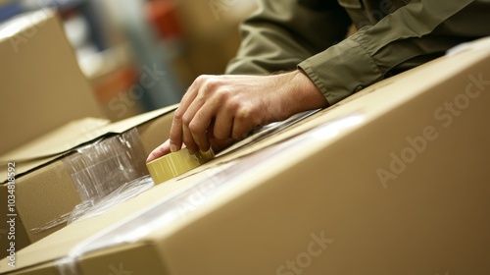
Measured from the camera, the closer of the packing tape roll @ (176, 164) and pixel (388, 174) is pixel (388, 174).
The z-distance from the camera to pixel (444, 91) is 116 cm.
The distance from pixel (331, 64) to the packing tape roll @ (176, 164) is 24 cm.
Comparing how far pixel (446, 156) and pixel (331, 64) are from the camera, the nearer is pixel (446, 156).
